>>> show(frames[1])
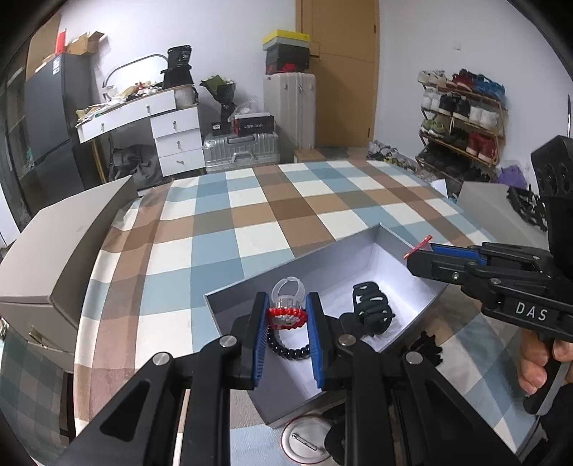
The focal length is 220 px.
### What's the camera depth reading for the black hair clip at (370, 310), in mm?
159

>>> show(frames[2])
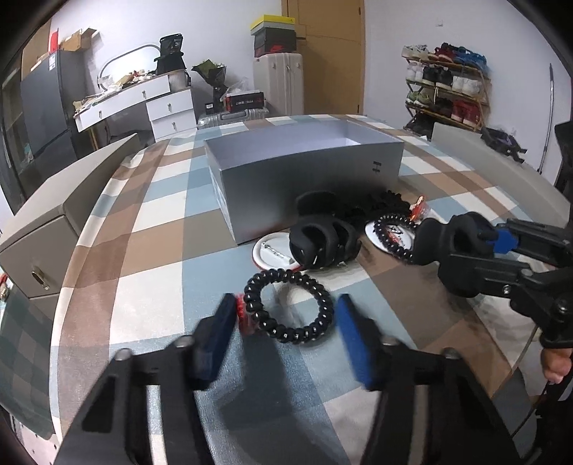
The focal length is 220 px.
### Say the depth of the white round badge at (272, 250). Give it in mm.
164

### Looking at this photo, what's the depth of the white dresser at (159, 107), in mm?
1125

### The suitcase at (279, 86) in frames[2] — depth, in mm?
1278

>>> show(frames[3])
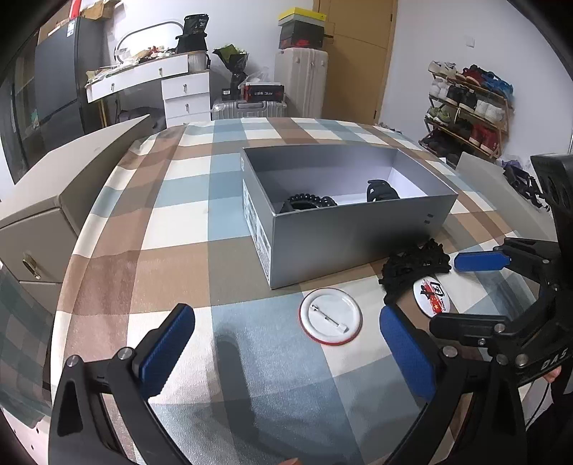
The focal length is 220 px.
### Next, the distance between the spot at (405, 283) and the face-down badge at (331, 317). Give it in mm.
65

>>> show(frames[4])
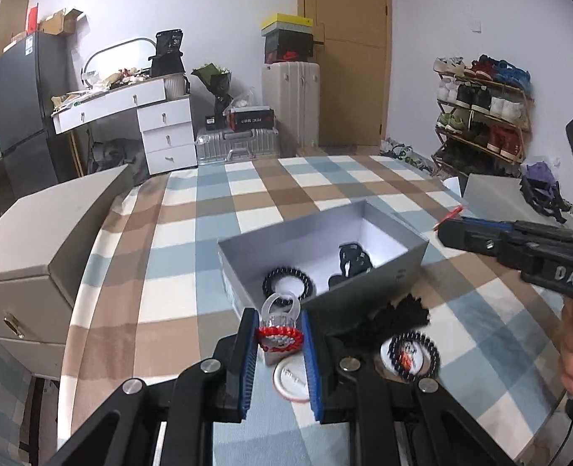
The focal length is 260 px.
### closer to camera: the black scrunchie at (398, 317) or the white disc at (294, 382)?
white disc

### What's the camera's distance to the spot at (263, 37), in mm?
1530

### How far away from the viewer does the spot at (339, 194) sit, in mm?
446

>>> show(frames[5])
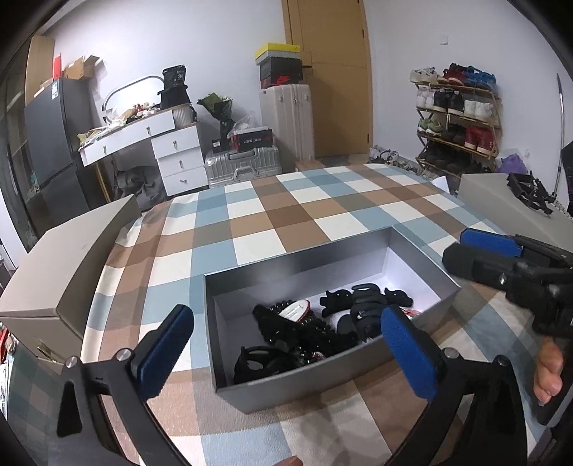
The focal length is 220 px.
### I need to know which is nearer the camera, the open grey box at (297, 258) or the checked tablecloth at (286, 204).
open grey box

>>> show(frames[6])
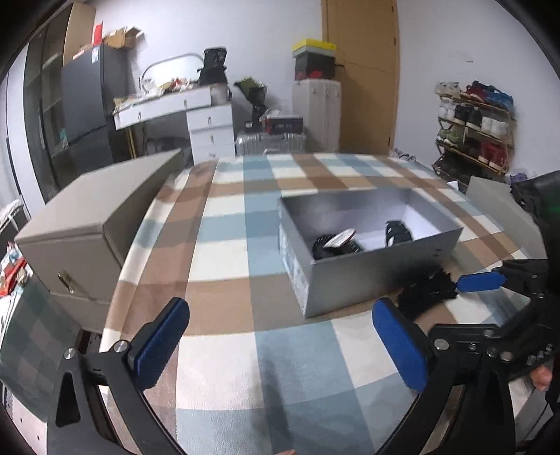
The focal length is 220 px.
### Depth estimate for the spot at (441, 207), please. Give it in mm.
334

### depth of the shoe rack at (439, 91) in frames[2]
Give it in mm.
964

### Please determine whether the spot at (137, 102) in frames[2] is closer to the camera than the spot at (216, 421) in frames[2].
Nope

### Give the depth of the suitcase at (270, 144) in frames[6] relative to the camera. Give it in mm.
1290

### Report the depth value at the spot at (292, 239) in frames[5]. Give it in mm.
304

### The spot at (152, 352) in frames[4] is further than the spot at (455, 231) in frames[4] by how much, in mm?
50

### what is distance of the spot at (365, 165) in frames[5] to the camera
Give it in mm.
567

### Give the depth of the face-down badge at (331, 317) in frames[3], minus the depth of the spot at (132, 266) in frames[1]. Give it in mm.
-111

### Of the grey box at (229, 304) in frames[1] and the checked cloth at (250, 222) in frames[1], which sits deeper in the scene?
checked cloth

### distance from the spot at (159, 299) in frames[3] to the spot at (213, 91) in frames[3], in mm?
1609

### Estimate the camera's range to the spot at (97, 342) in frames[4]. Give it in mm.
185

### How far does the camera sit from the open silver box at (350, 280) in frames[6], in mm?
154

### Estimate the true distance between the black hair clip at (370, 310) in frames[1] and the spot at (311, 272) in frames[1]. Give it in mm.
62

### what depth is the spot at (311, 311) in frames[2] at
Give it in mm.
128

